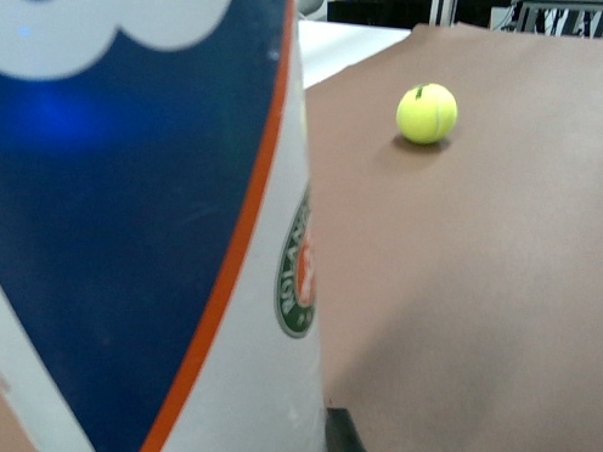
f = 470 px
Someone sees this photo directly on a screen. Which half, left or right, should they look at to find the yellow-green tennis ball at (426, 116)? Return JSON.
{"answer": "right"}

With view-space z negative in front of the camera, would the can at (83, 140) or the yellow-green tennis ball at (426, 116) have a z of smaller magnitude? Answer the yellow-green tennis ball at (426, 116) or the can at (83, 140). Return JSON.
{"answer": "the can"}

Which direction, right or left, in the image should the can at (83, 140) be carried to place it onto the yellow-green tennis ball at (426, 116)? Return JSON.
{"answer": "right"}

